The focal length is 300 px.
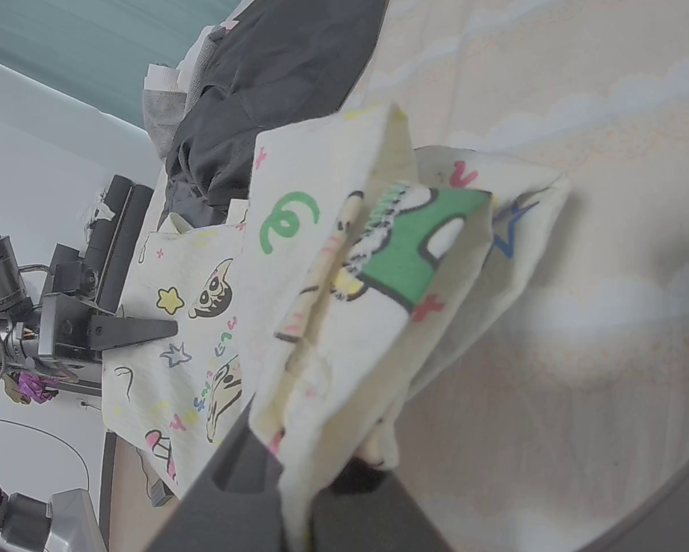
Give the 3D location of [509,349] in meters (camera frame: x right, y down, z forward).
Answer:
(0.060, 0.028, 0.105)

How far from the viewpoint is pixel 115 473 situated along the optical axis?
1752mm

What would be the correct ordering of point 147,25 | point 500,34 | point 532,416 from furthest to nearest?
point 147,25 → point 500,34 → point 532,416

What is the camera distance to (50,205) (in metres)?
1.412

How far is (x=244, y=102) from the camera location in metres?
0.207

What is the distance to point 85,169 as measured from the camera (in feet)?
5.080

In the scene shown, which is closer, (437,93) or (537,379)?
(537,379)

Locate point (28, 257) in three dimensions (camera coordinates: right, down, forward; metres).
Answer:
(-2.089, -0.023, 1.313)

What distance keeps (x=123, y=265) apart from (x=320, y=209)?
7.203 ft

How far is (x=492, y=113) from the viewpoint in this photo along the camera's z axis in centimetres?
12.4

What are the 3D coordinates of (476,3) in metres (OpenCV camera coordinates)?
(0.092, -0.161, 0.134)

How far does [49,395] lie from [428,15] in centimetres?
241.1

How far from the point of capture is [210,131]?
0.205 m

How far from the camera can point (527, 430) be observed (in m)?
0.093

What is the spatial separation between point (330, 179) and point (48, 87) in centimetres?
272.4

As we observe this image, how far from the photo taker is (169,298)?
0.637ft

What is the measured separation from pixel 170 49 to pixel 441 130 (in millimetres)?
1986

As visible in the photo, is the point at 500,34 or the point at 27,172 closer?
the point at 500,34

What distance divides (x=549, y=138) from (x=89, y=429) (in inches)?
109.54

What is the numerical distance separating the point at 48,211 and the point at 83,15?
53.03 inches

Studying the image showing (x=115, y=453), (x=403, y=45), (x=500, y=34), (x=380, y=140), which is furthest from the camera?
(x=115, y=453)

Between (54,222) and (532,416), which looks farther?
(54,222)

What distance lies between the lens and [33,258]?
1.346 metres
